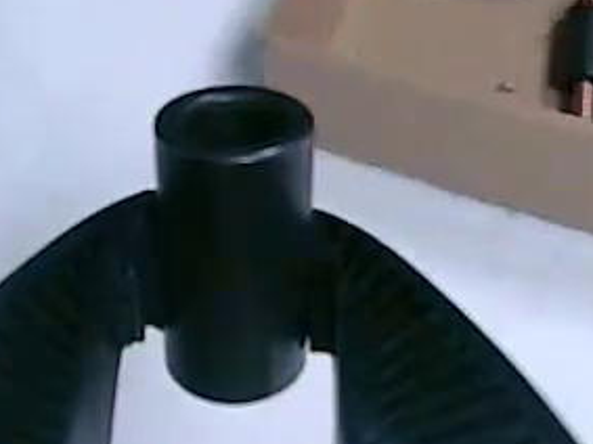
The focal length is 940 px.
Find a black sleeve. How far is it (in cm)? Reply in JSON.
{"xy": [231, 218], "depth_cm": 12.7}
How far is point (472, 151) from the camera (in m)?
0.347
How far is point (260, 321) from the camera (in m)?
0.135
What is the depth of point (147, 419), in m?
0.339
